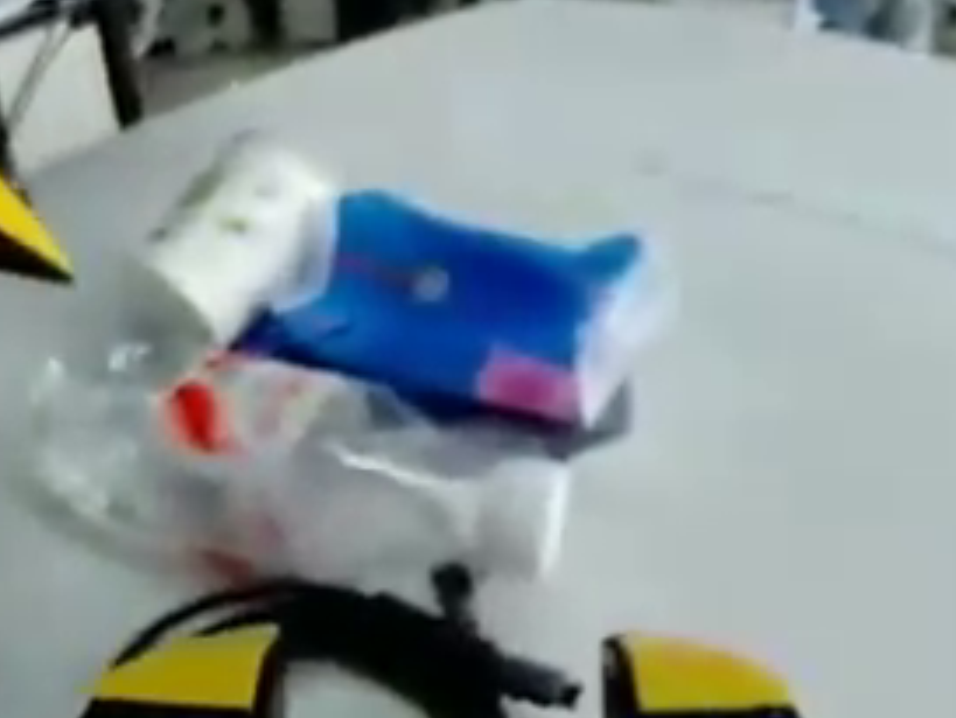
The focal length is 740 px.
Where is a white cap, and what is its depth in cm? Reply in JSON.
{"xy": [523, 492], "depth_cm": 18.4}
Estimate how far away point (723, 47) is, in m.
0.730
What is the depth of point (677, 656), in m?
0.089
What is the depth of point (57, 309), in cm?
36.0
